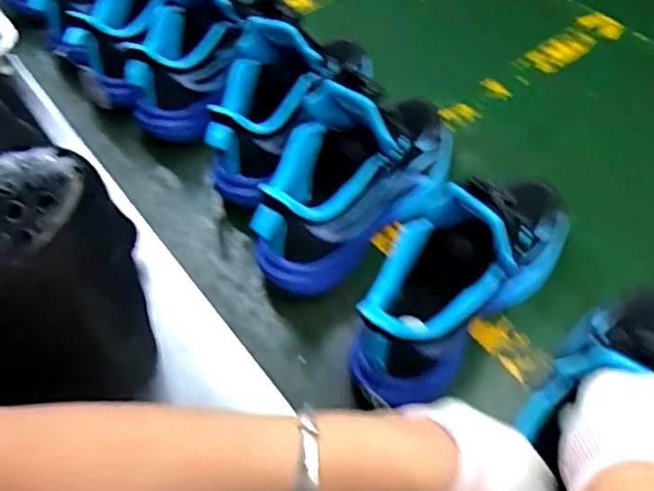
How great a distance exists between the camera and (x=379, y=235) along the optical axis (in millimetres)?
607

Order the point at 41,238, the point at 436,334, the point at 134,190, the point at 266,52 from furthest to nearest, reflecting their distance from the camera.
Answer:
1. the point at 134,190
2. the point at 266,52
3. the point at 436,334
4. the point at 41,238

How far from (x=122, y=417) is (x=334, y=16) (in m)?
0.660

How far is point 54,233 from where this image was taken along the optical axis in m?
0.364

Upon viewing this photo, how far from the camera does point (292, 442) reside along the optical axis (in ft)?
1.029

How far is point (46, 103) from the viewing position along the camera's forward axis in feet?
2.500

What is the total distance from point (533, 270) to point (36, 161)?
0.388 metres

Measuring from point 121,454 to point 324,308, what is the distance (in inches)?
11.91

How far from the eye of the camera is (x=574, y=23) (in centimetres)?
79.4

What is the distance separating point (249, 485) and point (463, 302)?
8.21 inches

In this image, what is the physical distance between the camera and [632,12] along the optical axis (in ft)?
3.340

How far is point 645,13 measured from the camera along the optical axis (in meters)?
0.996

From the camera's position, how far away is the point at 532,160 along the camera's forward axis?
709 mm

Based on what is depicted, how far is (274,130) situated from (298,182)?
5.3 cm

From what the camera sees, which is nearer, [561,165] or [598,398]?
[598,398]

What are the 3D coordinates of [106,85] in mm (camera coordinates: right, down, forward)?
(-248, -180, 725)

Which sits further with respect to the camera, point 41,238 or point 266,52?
point 266,52

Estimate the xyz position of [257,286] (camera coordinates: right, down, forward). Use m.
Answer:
(-0.063, 0.038, 0.594)

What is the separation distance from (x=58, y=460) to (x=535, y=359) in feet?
1.218

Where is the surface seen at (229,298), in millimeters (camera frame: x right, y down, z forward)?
(-87, 47, 578)

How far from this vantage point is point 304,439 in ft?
1.030

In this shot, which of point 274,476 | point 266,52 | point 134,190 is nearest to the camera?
point 274,476
